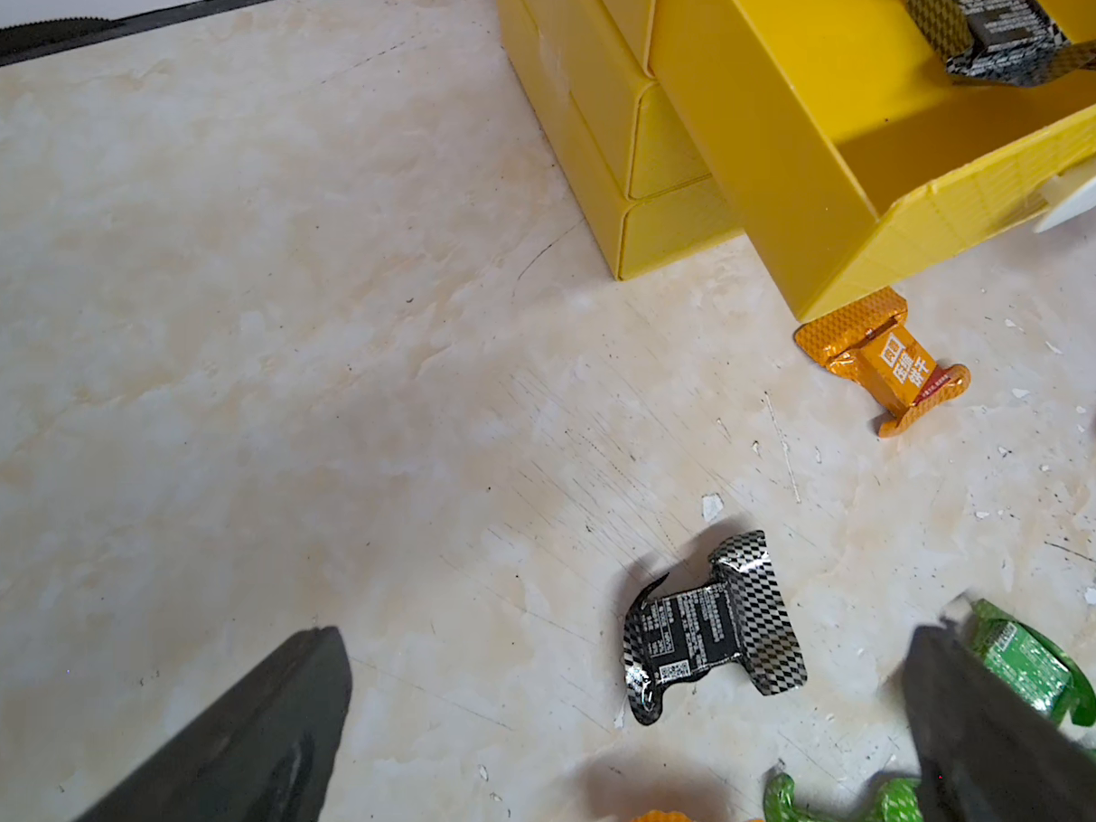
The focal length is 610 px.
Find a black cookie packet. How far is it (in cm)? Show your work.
Position in the image: (697, 628)
Endpoints: (624, 655), (784, 605)
Size in pixels = √((784 − 624)² + (655 − 605)²) = 168 px
True size ≈ 8.0 cm
Depth = focal length × true size ÷ size in pixels = 610 × 8.0 ÷ 168 = 29.0 cm
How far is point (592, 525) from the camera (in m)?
0.308
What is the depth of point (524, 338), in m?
0.349
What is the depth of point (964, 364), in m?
0.346
